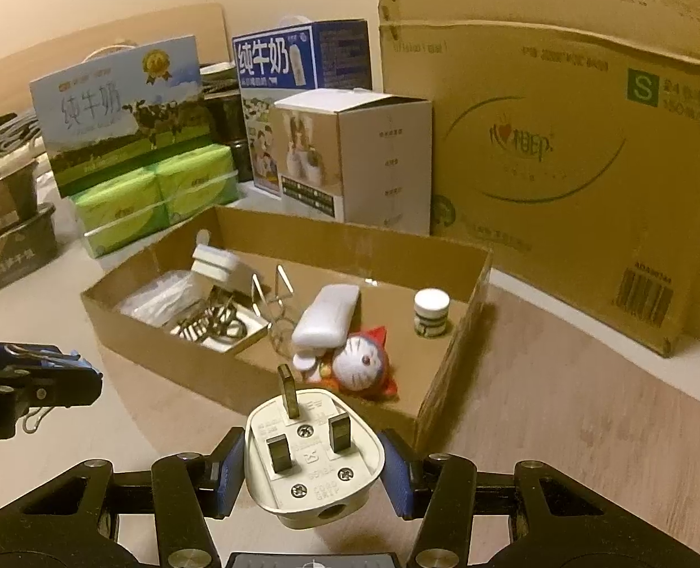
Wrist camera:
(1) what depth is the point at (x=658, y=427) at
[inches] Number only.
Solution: 10.6
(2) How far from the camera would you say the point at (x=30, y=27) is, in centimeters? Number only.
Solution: 106.7
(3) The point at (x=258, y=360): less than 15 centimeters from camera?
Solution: no
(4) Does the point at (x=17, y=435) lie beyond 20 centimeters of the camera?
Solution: yes
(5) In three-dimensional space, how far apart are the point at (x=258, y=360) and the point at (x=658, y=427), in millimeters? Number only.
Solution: 357
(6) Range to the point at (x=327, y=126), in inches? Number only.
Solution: 15.5
